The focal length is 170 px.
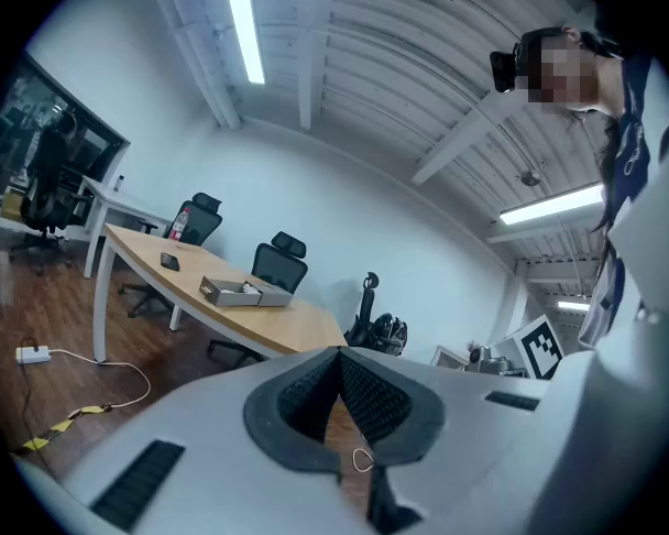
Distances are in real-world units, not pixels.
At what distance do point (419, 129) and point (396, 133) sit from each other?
1.056 ft

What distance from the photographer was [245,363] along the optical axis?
117.0 cm

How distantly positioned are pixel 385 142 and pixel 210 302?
266.9cm

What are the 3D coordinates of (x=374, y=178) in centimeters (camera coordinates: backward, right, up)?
(-215.2, 56.8, 125.6)

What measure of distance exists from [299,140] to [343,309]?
2.457 m

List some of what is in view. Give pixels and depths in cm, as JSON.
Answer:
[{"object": "box", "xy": [264, 297], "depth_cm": 64.0}]

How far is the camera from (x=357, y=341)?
1.540 meters

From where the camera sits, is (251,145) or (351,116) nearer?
(351,116)

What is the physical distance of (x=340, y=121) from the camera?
1912 mm

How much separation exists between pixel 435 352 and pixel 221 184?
3.987 metres

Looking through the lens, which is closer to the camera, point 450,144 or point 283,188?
point 450,144

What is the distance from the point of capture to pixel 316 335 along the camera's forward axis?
640 mm

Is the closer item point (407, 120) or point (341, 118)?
point (407, 120)

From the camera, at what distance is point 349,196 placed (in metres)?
2.102

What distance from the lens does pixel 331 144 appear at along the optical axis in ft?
6.463

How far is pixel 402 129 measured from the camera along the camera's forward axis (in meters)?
1.655

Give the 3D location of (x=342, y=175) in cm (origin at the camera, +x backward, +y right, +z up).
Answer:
(-209.5, 11.2, 125.7)

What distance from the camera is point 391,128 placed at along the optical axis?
5.618ft
